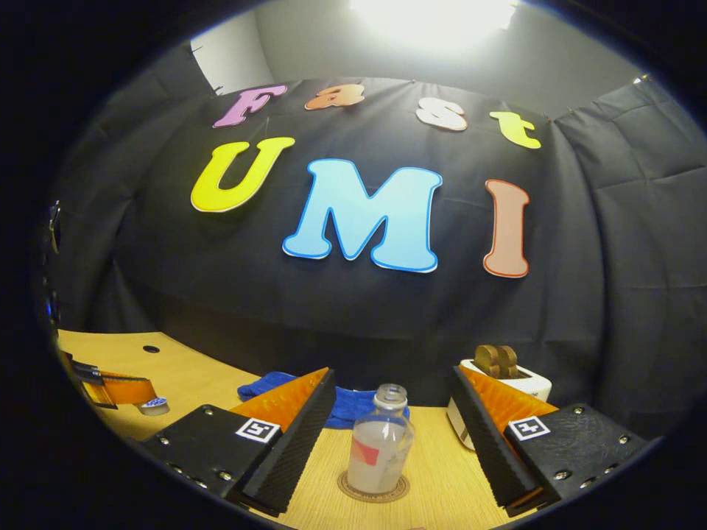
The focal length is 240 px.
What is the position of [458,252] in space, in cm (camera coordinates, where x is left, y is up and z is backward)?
(-23.1, 3.2, -48.1)

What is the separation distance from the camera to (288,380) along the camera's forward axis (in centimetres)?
46.1

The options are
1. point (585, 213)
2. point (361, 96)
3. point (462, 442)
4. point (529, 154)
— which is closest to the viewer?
point (462, 442)

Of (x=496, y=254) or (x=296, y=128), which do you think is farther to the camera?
(x=296, y=128)

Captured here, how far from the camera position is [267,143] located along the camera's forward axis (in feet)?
2.02

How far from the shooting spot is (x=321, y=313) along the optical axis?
0.49 meters

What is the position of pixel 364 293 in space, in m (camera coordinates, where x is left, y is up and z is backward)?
(-0.023, -0.067, -0.484)

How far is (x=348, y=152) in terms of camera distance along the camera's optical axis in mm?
575

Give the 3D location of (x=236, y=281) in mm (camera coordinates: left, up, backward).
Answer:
(293, -43, -527)

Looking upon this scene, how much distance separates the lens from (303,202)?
0.54 m

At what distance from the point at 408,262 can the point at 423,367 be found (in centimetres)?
26.6

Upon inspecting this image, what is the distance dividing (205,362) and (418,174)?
801mm

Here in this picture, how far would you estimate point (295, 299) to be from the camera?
1.641ft

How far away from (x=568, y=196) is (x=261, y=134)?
103.7 cm

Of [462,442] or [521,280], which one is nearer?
[462,442]

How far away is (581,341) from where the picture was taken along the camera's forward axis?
36.6 cm

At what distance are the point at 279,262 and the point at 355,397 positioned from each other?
37.6cm

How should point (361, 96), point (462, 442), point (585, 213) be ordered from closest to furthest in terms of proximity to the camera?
1. point (462, 442)
2. point (585, 213)
3. point (361, 96)

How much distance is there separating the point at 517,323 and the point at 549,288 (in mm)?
143

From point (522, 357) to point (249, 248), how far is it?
0.73m

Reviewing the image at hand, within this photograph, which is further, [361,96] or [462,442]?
[361,96]

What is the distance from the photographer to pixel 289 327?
0.49 m

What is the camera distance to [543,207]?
1.588 feet
